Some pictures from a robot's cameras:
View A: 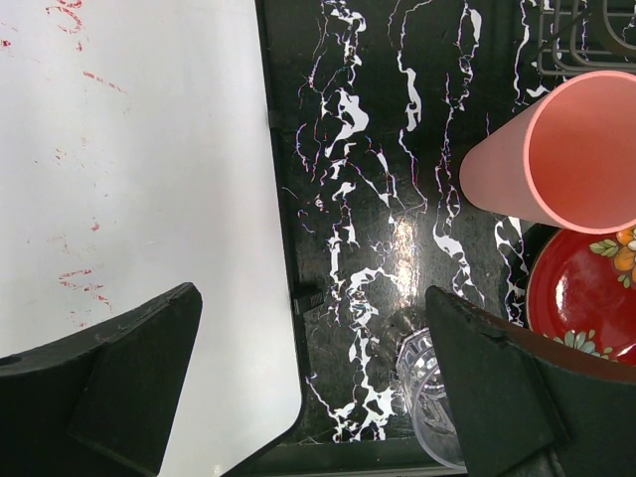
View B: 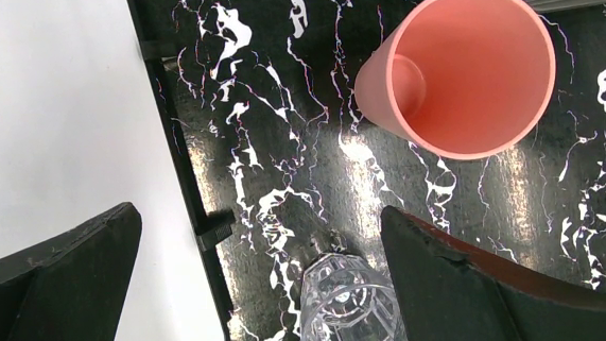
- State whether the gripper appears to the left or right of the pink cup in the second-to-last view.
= left
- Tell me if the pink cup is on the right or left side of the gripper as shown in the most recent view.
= right
